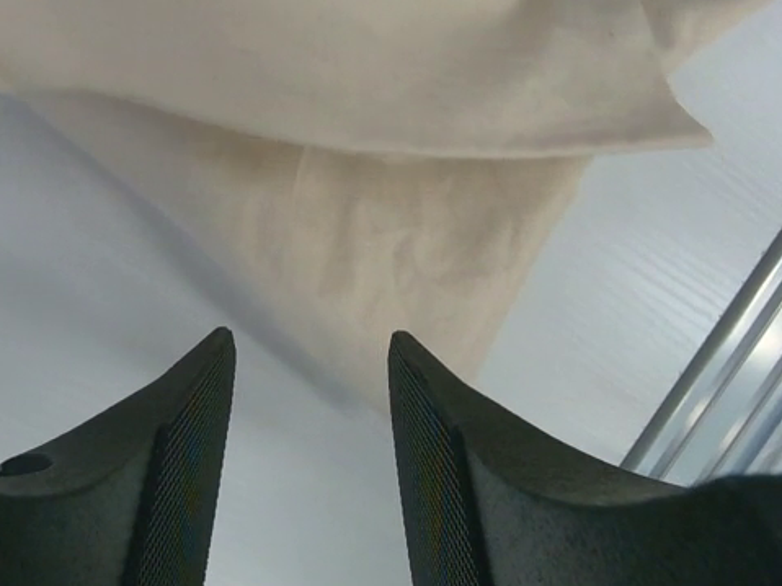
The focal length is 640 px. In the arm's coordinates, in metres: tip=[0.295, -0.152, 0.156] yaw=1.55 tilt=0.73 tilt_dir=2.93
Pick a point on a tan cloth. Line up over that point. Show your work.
Tan cloth: at (330, 12)
Going straight down, the gripper lands at: (261, 260)
Offset right in the picture ≈ 0.030 m
Offset up in the picture ≈ 0.107 m
Picture right, in the arm's axes = (cos(yaw), sin(yaw)) = (cos(1.55), sin(1.55)) = (0.021, 1.000)
Picture up, in the arm's axes = (-sin(yaw), cos(yaw)) = (-1.000, 0.021)
Move = offset right × picture right + offset up × picture up = 0.030 × (0.021, 1.000) + 0.107 × (-1.000, 0.021) = (-0.106, 0.032) m
Goal = tip + move = (0.295, -0.152) + (-0.106, 0.032) = (0.189, -0.120) m
Distance to move = √((-0.106)² + 0.032²) = 0.111 m
Lined up already (within 0.02 m)? 0.111 ≥ 0.02, so no
